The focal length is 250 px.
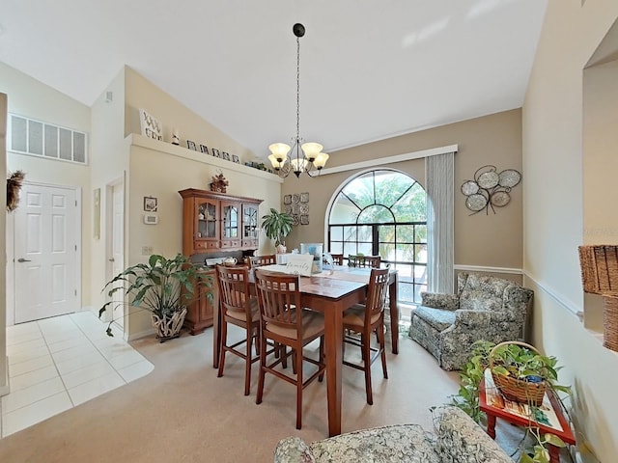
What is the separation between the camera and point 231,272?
2145mm

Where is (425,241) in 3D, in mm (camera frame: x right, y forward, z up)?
(1808, 3873, -158)

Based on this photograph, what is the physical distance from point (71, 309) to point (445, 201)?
618cm

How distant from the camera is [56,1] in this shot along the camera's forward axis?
256 centimetres

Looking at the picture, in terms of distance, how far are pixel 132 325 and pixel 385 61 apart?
4444mm

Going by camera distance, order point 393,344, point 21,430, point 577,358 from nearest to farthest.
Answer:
point 577,358, point 21,430, point 393,344

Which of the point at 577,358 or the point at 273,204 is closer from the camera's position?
the point at 577,358

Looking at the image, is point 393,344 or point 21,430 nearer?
point 21,430

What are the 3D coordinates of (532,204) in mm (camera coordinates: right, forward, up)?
(2367, 2639, 281)

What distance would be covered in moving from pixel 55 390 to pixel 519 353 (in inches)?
141

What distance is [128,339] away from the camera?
314 cm

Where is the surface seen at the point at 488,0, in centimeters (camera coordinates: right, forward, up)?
(151, 210, 195)

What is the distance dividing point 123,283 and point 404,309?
4.12 m

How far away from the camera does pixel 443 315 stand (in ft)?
9.15

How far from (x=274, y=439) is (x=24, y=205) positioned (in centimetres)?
492

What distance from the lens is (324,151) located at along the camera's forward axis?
4.72 metres

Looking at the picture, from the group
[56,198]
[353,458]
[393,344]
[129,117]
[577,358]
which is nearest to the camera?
[353,458]

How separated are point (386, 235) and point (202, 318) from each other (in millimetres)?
3110

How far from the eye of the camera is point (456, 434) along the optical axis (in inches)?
38.8

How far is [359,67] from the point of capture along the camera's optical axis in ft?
9.58

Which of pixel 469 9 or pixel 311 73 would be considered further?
pixel 311 73

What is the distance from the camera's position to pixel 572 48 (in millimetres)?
1517

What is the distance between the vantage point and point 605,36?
3.75 ft
